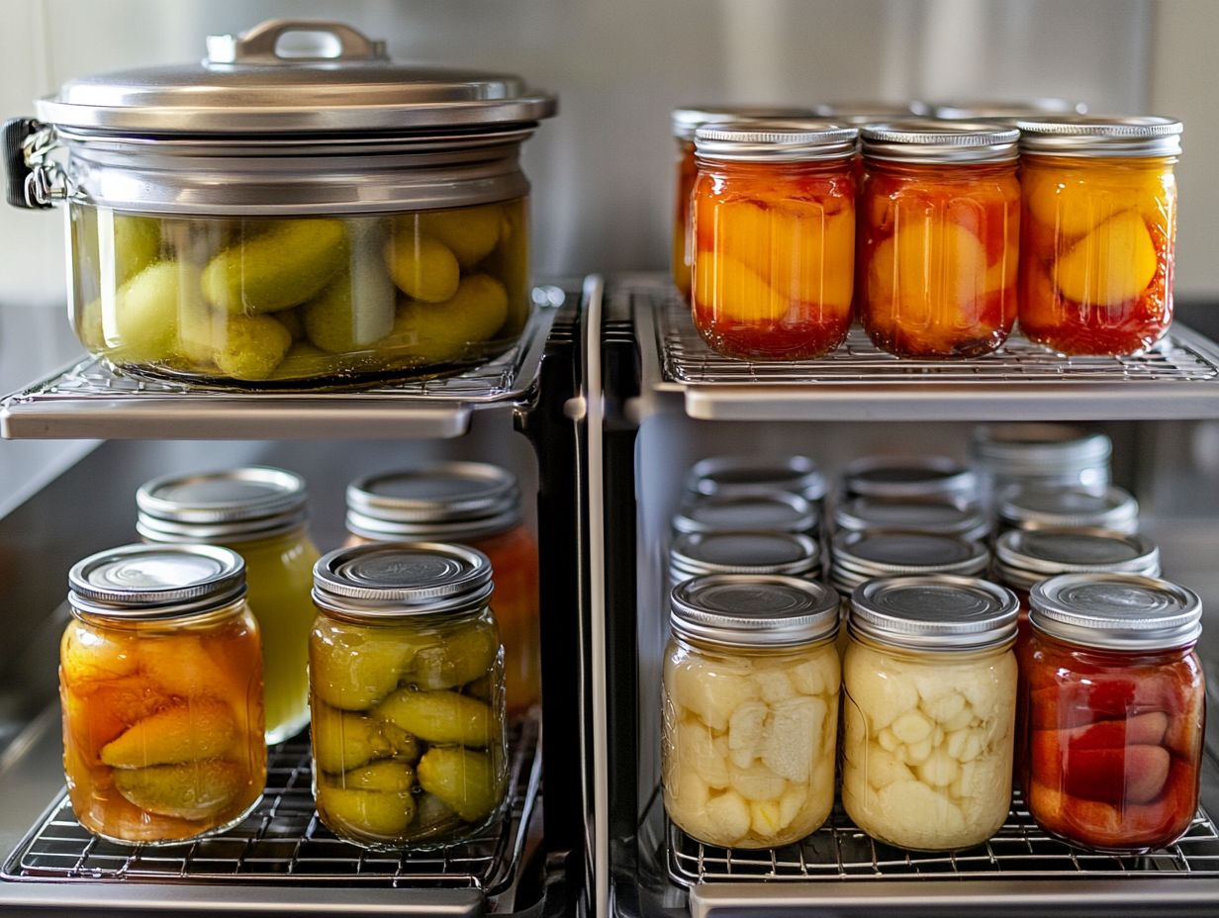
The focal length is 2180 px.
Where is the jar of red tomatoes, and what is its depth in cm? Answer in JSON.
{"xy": [1113, 708], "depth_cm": 93.0}
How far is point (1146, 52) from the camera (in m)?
1.153
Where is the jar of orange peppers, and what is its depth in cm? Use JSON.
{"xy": [472, 525], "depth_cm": 107.9}
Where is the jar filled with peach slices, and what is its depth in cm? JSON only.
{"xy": [162, 693], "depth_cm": 95.6}
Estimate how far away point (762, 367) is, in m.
0.942
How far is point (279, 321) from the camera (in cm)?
92.3
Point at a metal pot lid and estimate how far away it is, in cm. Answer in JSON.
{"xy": [293, 89], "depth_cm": 90.2}
